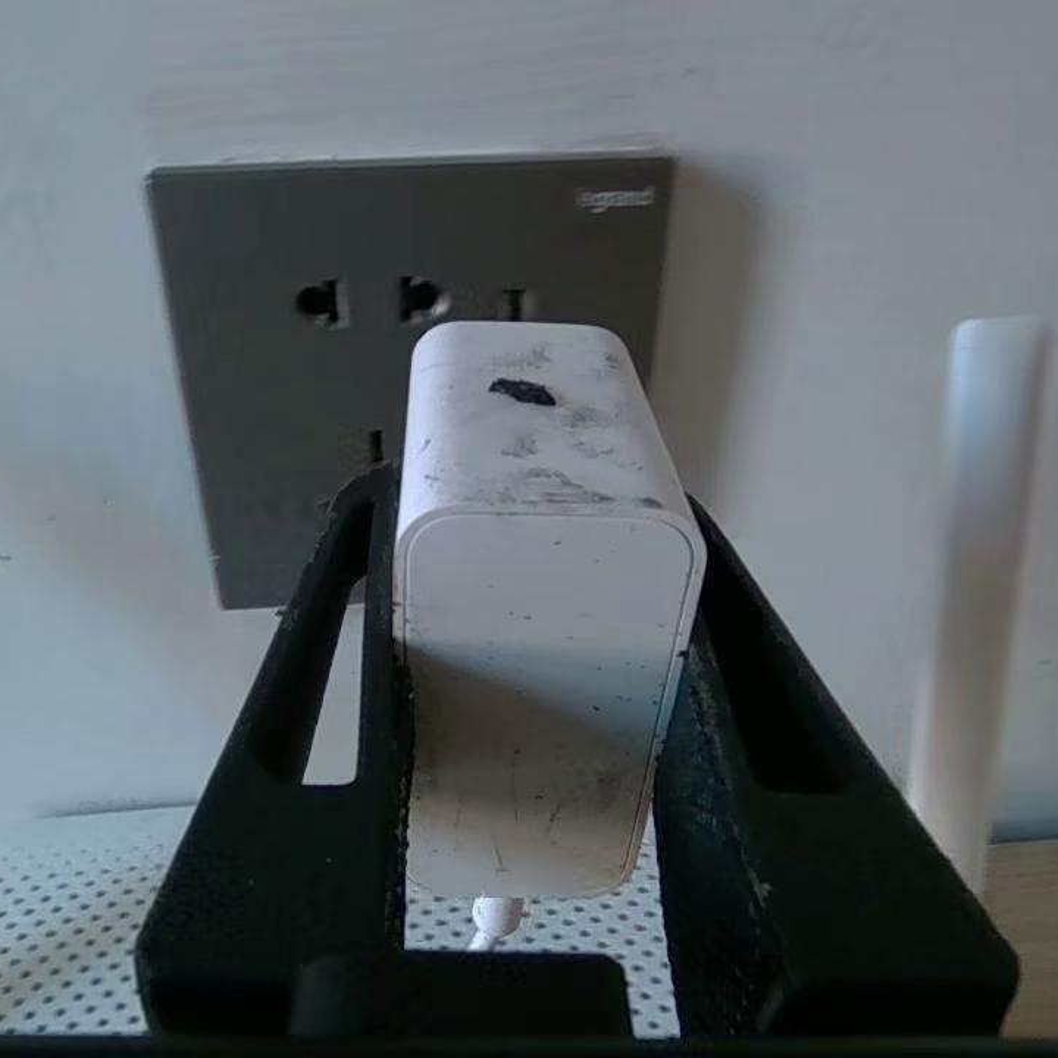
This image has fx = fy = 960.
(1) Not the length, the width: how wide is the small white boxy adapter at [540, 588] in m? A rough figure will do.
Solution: I'd put it at 0.03 metres.
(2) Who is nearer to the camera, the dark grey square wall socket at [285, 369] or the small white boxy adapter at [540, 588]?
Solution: Pretty sure it's the small white boxy adapter.
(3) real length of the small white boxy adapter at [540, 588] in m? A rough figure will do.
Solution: Looks like 0.07 metres.
